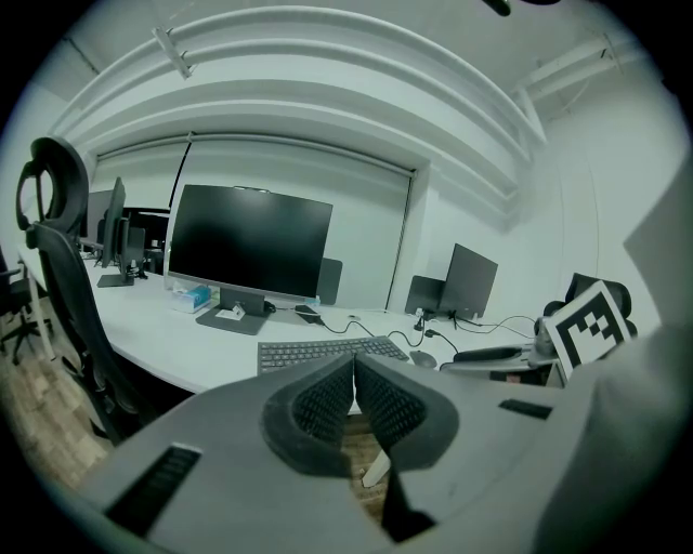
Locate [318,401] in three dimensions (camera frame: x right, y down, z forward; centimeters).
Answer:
(-1.5, 6.2, 6.8)

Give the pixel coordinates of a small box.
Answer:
(188, 298)

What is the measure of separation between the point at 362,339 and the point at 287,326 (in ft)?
0.864

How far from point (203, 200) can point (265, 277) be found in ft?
1.108

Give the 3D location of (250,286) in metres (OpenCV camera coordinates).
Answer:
(-0.304, 0.032, 0.460)

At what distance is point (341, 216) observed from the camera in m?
1.035

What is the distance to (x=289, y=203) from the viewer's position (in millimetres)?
463

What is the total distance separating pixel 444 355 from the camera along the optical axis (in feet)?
1.688

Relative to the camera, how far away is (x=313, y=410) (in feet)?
0.208

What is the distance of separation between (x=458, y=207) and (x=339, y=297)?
107.3 centimetres

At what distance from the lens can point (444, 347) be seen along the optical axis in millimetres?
575

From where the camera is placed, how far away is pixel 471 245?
1069 mm

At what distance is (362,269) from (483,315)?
47.16 inches

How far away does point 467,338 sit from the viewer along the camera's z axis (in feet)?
2.322

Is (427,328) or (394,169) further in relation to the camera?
(394,169)

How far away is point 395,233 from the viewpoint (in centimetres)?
112.3

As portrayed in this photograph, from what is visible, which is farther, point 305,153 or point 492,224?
point 492,224

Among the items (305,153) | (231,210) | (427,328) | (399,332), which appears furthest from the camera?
(305,153)
